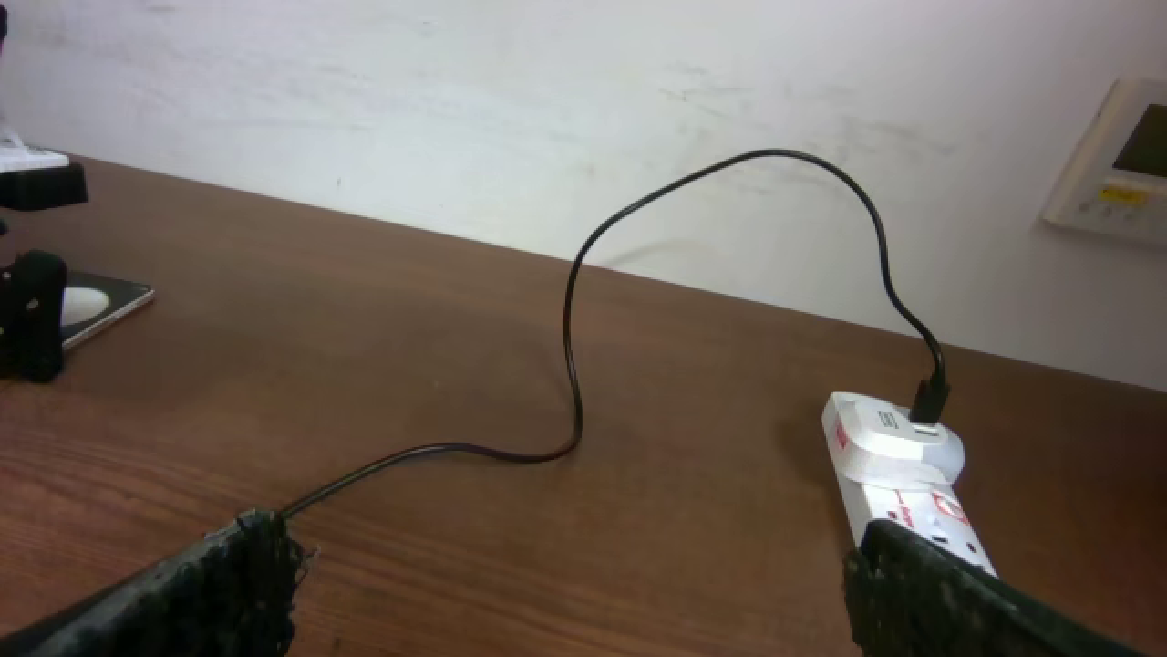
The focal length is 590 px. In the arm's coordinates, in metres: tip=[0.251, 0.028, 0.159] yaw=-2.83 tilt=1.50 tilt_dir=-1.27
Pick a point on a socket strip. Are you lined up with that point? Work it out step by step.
Socket strip: pixel (932, 519)
Going straight down, the gripper lands: below the image
Gap right in the image ≈ 0.221 m
Gap up in the image ≈ 0.171 m
Image right, in the arm's axes = (cos(yaw), sin(yaw)) = (cos(-2.83), sin(-2.83)) = (-0.952, -0.307)
Image up, in the arm's axes = (-sin(yaw), cos(yaw)) = (0.307, -0.952)
Move = gap right × image right + gap up × image up = 0.221 × (-0.952, -0.307) + 0.171 × (0.307, -0.952) = (-0.158, -0.231) m
New position = tip + move = (0.251, 0.028) + (-0.158, -0.231) = (0.093, -0.203) m
Length of the move = √((-0.158)² + (-0.231)²) = 0.280 m
Lined up (within 0.02 m)? 0.280 ≥ 0.02, so no
